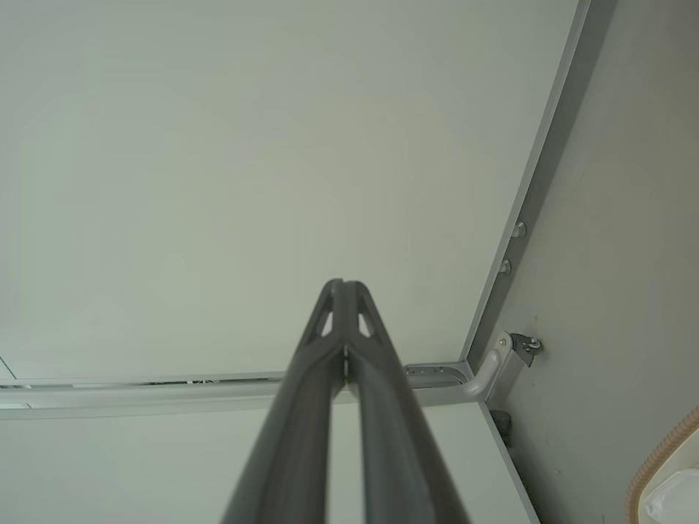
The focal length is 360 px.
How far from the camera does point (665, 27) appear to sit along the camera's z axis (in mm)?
482

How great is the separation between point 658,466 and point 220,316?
29.32 inches

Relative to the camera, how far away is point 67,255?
0.650 metres

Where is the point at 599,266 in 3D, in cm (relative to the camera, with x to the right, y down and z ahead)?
(42.2, 0.7, 61.6)

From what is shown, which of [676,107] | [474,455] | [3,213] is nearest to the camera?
[676,107]

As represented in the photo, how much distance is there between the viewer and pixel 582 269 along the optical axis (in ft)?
2.146

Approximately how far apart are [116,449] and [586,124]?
3.532 ft

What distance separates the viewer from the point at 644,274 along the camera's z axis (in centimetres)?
53.1

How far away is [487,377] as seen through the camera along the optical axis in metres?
0.816

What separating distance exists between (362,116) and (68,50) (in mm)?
451

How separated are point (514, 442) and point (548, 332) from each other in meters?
0.312

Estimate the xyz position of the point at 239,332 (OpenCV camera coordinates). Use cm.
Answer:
(-25.7, 16.6, 82.6)

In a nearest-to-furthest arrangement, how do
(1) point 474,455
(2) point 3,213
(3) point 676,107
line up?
(3) point 676,107
(2) point 3,213
(1) point 474,455

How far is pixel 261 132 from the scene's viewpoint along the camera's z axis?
1.935ft

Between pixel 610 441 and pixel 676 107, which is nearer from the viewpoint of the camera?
pixel 676 107

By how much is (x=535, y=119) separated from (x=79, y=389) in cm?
111.0

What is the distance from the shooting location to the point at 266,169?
62.7 centimetres

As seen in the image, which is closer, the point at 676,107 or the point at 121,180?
the point at 676,107

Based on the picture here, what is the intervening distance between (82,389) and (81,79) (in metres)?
0.679

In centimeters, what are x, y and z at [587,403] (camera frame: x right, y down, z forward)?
(42.1, 25.2, 64.4)

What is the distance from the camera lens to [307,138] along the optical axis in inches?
23.79

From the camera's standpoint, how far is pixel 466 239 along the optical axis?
75.8 cm
